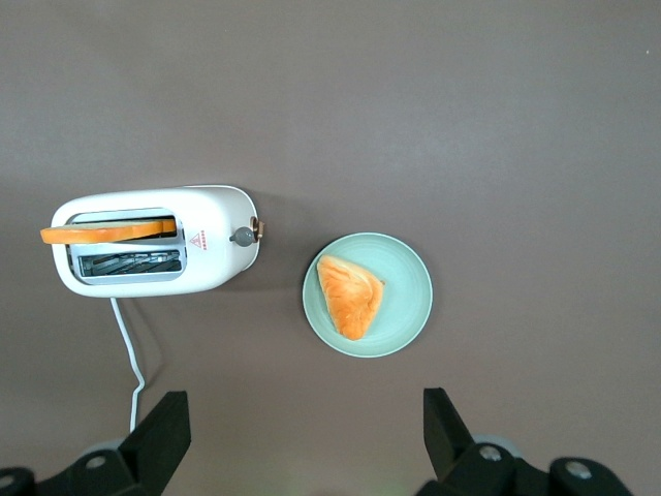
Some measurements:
A straight line from the toaster @ (212, 271) to point (472, 336) would be 420 mm long.
A straight line from point (146, 21) to the green plate @ (408, 300) would be 585 mm long.
A straight line from point (20, 279) to point (493, 447) would be 804 mm long.
A straight line from point (169, 280) to point (531, 40) would be 600 mm long.
The camera is separated from point (20, 279) by 663 mm.
The range from the camera to the toaster @ (212, 271) is 481 mm.
Depth-wise, of point (531, 40) and point (493, 447), the nearer is point (493, 447).
